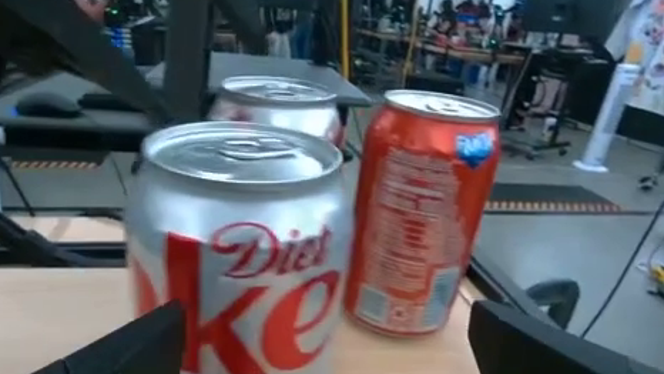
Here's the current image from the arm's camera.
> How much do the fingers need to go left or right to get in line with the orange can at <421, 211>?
5.0 cm to the right.
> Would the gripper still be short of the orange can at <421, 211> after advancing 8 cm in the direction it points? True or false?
True.
